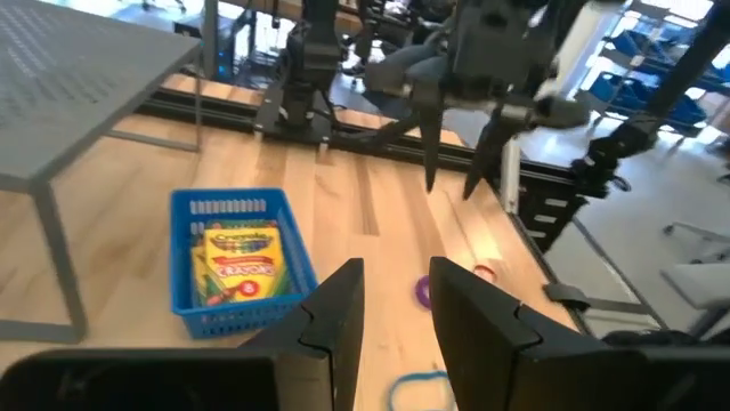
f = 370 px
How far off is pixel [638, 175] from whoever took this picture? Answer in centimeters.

Roughly 349 centimeters.

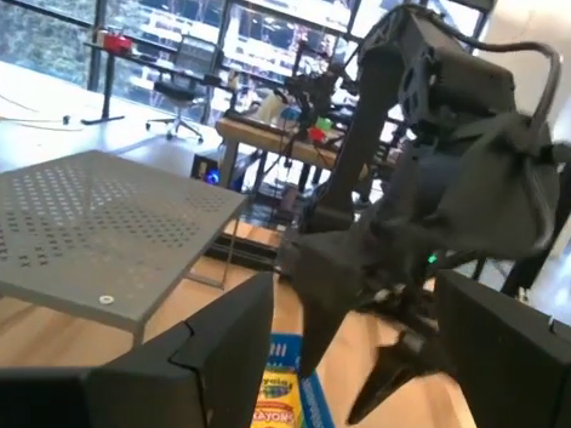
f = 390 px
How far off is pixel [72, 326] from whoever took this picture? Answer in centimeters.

Roughly 48 centimeters.

